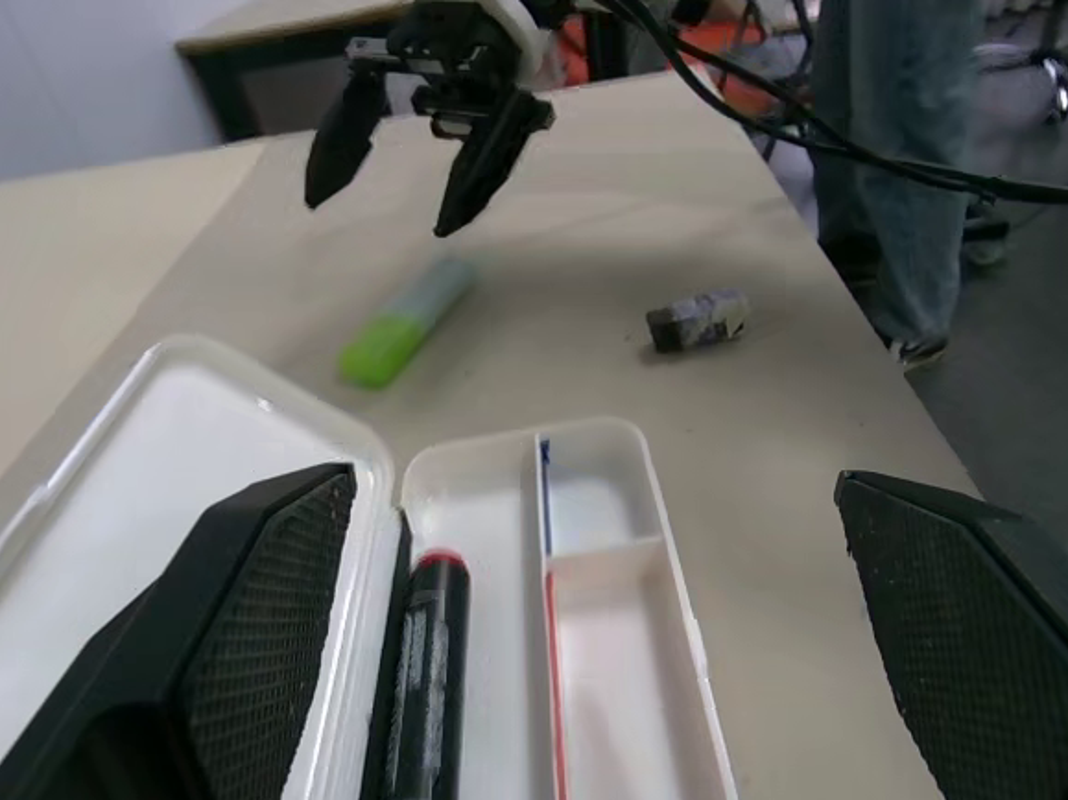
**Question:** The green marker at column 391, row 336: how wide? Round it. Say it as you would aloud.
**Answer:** two centimetres

